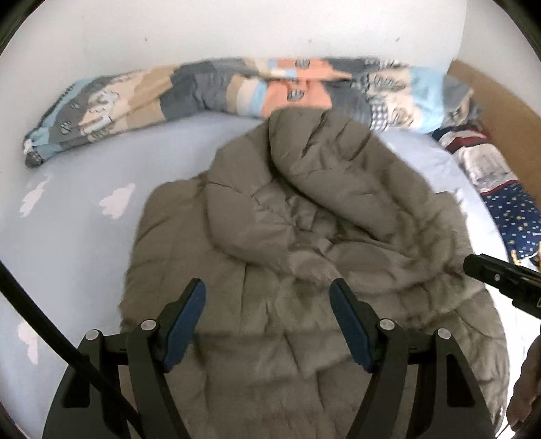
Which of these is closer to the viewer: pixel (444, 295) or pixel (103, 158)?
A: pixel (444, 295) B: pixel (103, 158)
A
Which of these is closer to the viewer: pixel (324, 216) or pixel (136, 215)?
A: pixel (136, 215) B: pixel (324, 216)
B
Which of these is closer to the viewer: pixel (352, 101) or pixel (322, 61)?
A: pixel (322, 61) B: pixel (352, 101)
B
